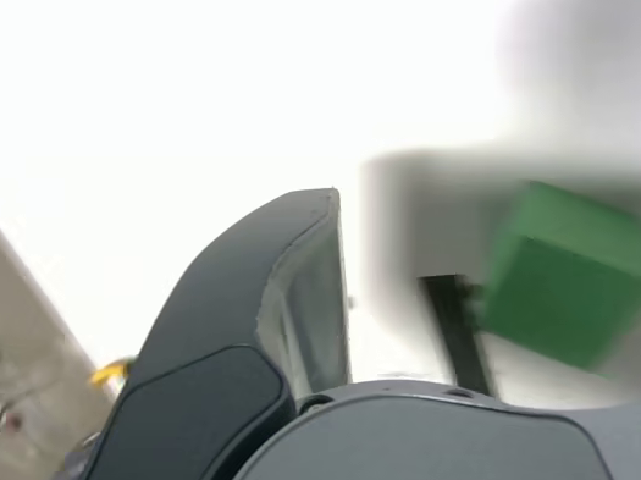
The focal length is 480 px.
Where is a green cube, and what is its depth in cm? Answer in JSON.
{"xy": [573, 276], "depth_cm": 13.6}
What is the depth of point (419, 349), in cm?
22.9
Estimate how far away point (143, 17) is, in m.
0.194
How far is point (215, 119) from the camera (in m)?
0.205
